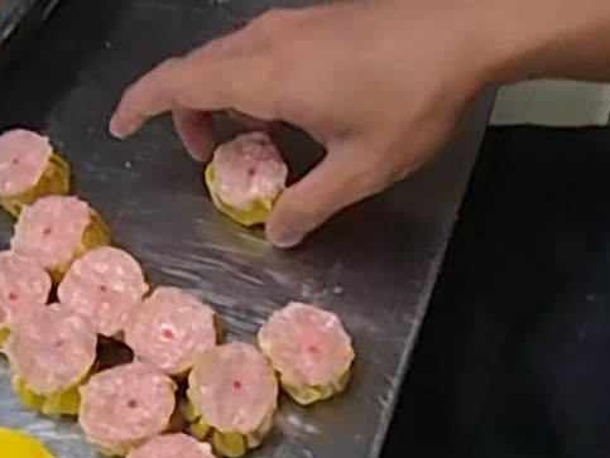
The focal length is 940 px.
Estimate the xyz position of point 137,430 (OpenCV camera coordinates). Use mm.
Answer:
(-66, 79, 371)

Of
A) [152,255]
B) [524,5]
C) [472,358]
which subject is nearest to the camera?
[524,5]

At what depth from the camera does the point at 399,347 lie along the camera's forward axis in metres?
0.427

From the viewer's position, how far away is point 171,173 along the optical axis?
0.474 metres

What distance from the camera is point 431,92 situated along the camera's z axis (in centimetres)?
37.7

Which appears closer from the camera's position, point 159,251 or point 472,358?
point 159,251

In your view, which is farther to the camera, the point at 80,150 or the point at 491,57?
the point at 80,150

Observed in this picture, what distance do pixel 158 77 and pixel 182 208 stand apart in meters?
0.087

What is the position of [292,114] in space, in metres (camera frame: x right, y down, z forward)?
(-0.005, -0.048, 0.393)

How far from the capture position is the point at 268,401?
38.3 cm

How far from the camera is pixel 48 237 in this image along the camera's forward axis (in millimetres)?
419

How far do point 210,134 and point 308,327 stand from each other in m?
0.111

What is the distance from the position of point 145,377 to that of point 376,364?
0.342 ft

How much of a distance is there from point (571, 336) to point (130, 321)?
23.0 cm

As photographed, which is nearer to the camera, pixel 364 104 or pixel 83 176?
pixel 364 104

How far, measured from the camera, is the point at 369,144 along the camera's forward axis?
1.274ft

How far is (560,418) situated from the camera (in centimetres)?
49.8

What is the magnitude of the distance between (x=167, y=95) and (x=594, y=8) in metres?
0.174

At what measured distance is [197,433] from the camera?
15.18 inches

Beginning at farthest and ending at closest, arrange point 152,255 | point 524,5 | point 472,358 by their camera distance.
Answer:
point 472,358
point 152,255
point 524,5

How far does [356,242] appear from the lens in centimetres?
53.2

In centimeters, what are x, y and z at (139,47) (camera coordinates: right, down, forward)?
(-9.3, -10.2, 52.0)

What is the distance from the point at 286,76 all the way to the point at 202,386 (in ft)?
0.428
